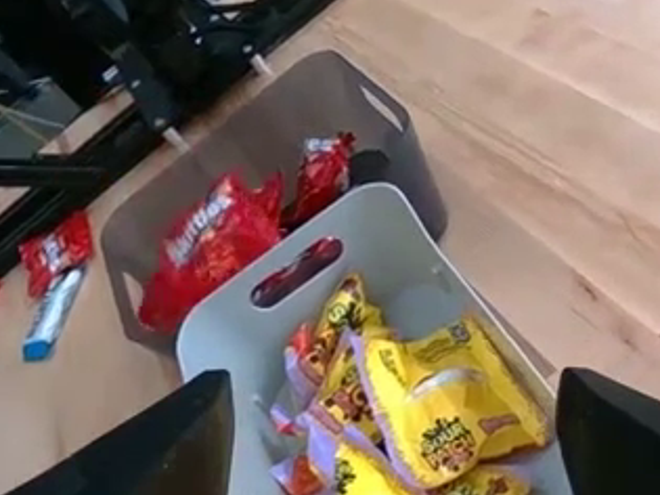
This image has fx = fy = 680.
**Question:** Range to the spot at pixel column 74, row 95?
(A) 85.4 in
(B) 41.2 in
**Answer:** B

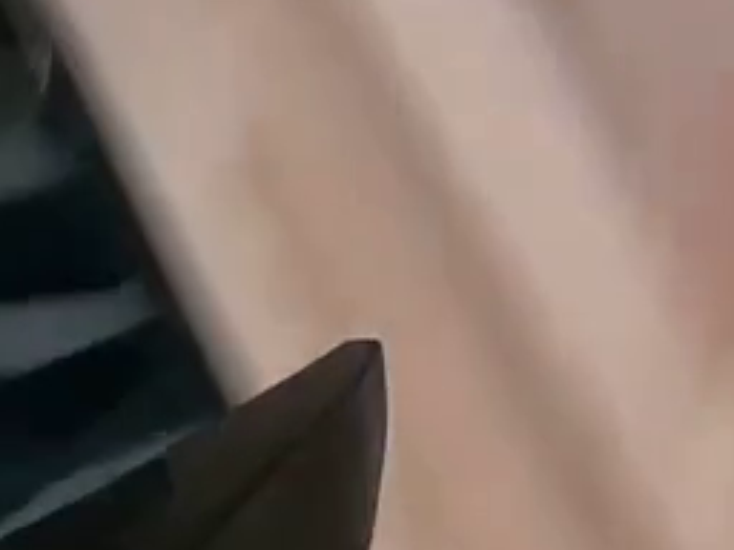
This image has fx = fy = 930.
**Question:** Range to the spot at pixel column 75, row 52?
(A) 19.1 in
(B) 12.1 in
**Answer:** B

